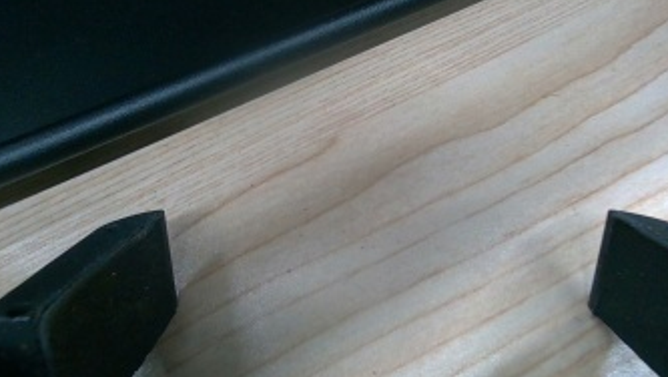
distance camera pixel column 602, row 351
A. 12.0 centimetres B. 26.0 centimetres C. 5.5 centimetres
A.
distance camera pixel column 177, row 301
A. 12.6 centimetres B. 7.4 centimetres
A.
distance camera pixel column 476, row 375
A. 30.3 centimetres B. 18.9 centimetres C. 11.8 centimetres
C.
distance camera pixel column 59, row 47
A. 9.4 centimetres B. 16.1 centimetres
B.
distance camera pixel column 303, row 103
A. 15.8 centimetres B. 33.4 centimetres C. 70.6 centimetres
A.
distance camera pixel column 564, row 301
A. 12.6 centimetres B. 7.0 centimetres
A.
